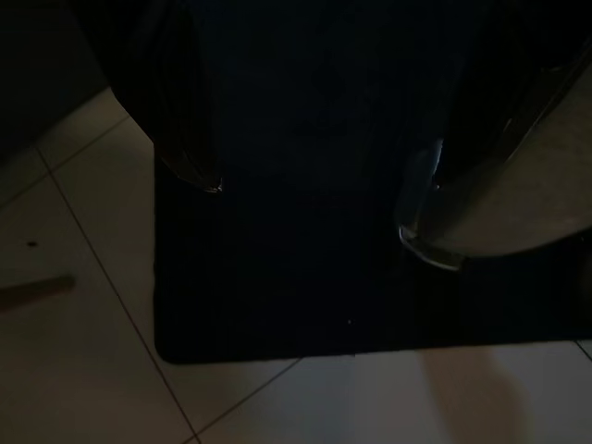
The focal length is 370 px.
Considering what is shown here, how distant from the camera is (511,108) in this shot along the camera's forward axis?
0.247 feet

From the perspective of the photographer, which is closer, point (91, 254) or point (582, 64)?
point (582, 64)

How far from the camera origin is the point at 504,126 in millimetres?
79

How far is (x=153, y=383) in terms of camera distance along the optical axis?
0.669m

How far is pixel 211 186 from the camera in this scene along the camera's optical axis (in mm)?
108

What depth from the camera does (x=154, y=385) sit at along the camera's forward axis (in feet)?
2.193

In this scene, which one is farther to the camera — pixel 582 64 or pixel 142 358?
pixel 142 358

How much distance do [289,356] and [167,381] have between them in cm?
23.1

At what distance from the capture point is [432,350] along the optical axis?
62.2 cm

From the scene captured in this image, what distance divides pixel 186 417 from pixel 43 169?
615 millimetres

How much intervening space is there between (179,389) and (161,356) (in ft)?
0.227

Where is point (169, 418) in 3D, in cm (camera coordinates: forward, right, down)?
(66.3, -23.0, 34.4)

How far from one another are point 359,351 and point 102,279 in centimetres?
50.8

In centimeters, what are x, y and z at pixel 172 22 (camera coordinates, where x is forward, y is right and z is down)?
(6.9, -2.3, -3.9)

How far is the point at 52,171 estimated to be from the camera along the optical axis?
0.793m

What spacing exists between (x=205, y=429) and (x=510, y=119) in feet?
2.356

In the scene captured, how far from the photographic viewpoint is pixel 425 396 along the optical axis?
0.609 metres

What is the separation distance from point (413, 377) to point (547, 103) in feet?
2.067

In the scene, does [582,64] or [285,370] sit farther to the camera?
[285,370]

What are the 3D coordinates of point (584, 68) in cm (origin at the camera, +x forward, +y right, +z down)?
(6.4, 5.1, -2.9)

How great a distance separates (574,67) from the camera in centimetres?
6.4
